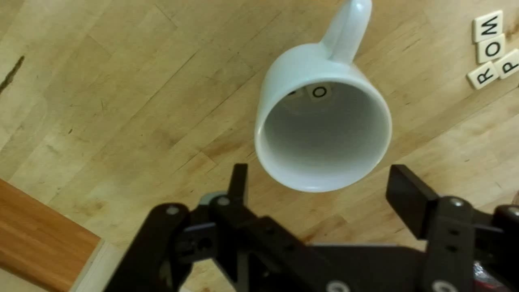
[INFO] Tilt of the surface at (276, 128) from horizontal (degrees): 89
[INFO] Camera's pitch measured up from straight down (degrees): 33
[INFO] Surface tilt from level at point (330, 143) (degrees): 90
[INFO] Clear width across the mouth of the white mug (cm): 7
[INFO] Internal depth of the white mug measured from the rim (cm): 9
